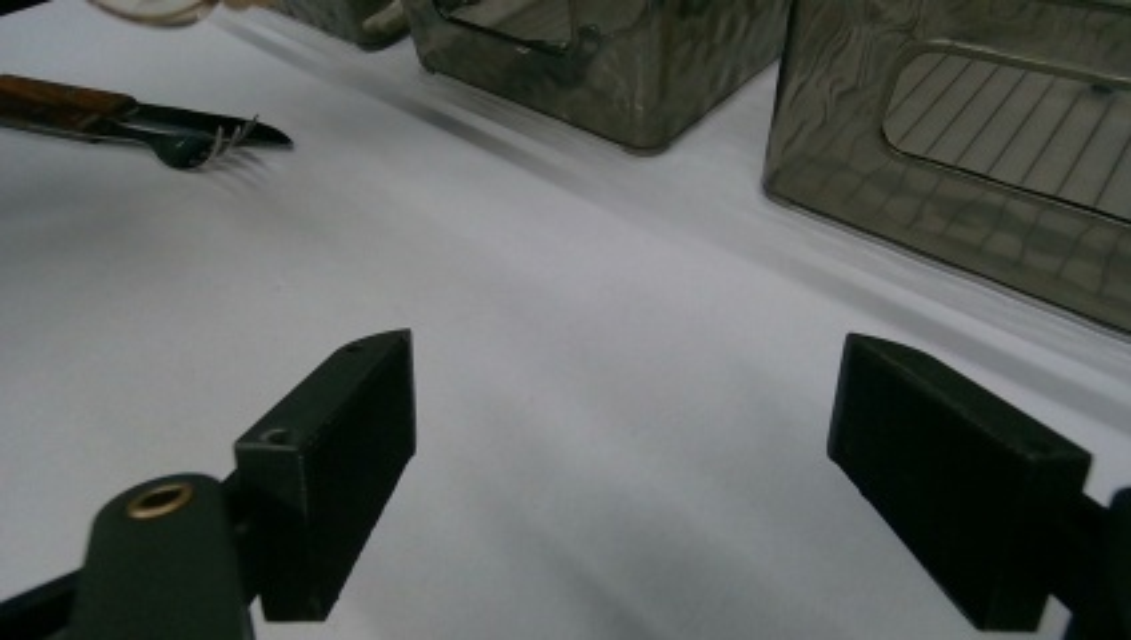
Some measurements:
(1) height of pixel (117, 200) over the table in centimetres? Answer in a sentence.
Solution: Its height is 0.0 cm.
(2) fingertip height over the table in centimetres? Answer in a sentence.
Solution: I'd estimate 4.1 cm.
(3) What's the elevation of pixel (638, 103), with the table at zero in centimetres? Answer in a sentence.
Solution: It's 2.1 cm up.
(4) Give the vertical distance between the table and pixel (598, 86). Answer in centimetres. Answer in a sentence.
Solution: Its height is 2.4 cm.
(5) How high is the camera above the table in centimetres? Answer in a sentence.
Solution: The camera is at 13.3 cm.
